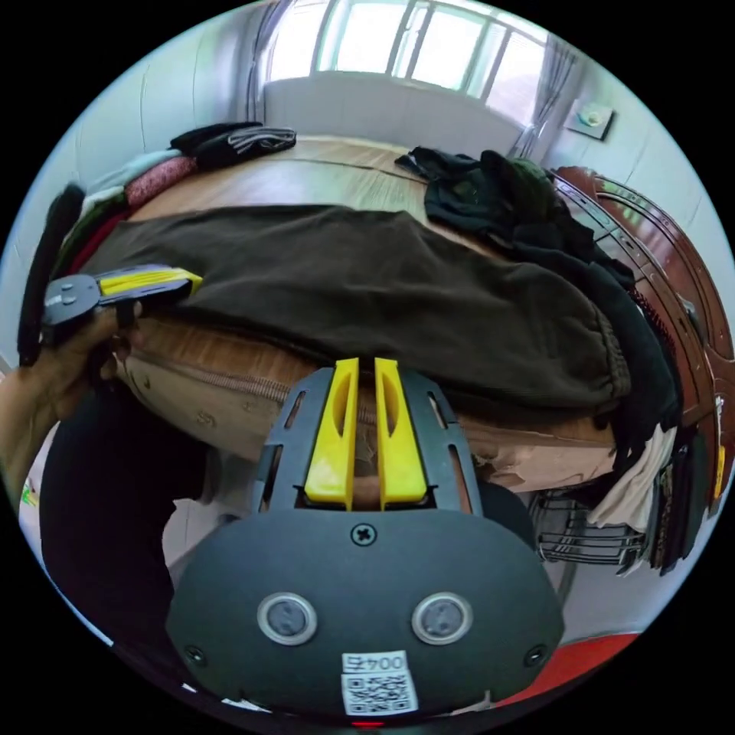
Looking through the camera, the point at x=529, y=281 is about 27 centimetres away.
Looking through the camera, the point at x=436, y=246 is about 32 centimetres away.
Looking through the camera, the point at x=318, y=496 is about 6 centimetres away.
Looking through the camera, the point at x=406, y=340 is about 22 centimetres away.
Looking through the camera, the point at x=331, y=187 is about 43 centimetres away.
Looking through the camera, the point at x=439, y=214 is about 43 centimetres away.
